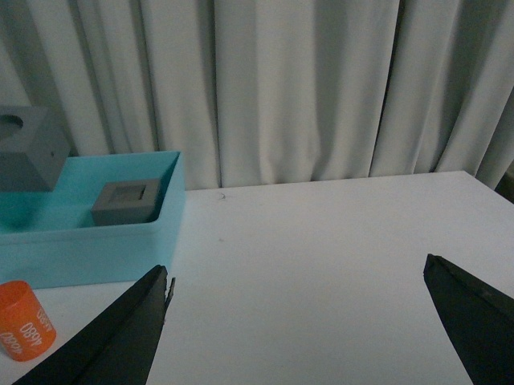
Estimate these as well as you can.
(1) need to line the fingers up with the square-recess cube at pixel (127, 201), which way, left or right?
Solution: left
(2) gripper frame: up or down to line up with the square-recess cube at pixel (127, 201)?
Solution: down
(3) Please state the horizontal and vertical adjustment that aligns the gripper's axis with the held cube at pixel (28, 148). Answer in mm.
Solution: 256 to the left and 57 down
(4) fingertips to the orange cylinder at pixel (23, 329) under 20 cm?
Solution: no
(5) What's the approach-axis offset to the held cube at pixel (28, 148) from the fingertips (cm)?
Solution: 24.5
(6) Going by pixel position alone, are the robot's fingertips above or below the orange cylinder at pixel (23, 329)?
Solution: above
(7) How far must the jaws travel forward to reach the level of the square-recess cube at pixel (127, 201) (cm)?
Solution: 34.1
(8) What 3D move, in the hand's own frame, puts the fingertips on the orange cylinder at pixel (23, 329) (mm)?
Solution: 259 to the left, 224 down and 146 forward
